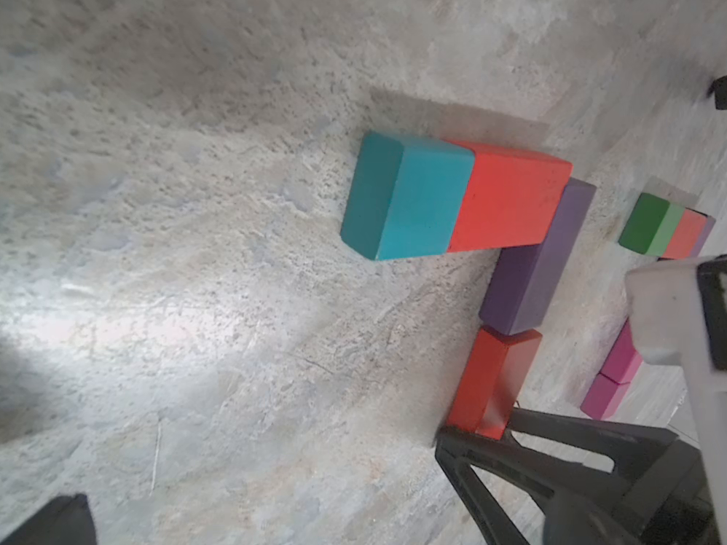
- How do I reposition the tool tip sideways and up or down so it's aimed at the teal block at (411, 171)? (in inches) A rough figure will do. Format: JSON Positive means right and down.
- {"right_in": 1, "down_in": -2}
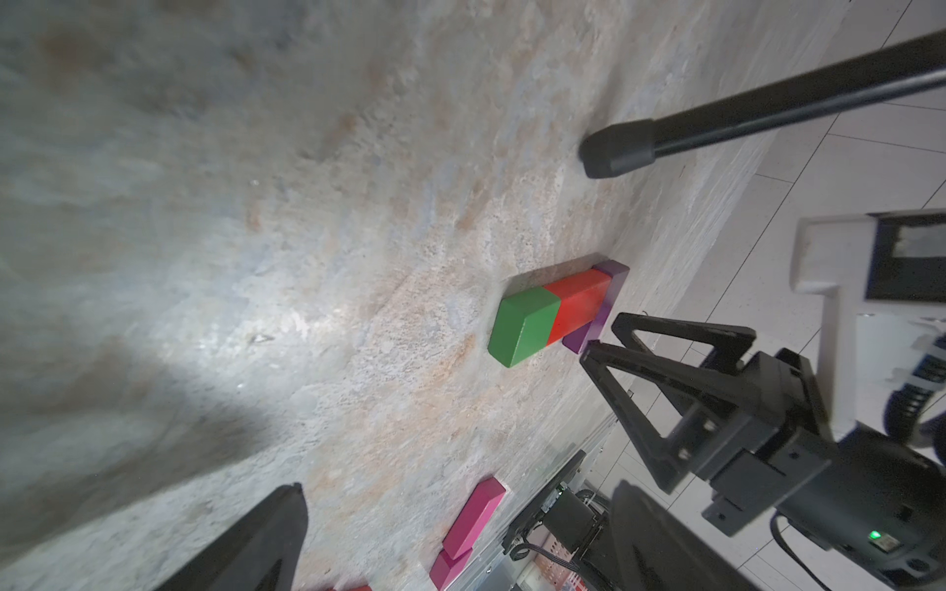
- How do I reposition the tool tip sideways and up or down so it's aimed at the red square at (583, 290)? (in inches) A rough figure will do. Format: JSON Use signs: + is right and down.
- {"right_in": 3, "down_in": -1}
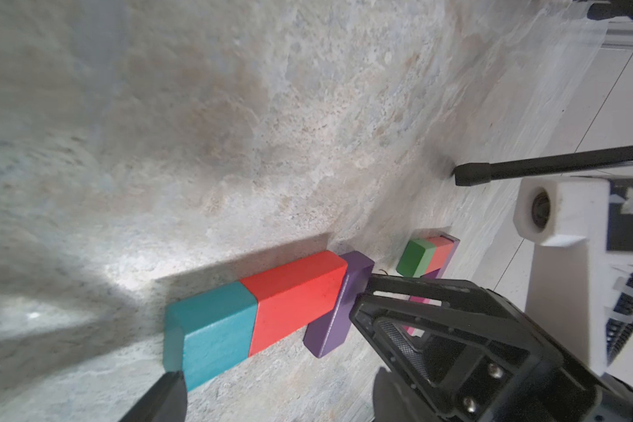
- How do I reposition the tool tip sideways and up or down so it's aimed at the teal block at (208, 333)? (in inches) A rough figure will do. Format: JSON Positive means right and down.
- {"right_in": -1, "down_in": 0}
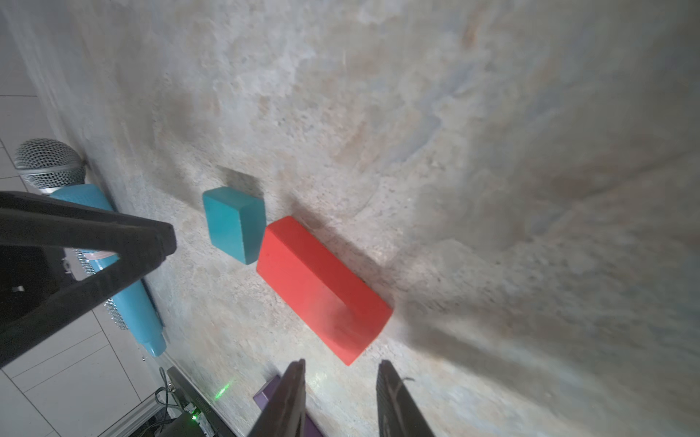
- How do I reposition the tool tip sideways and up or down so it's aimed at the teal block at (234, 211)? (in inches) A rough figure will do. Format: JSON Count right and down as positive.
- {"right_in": -2, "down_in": -2}
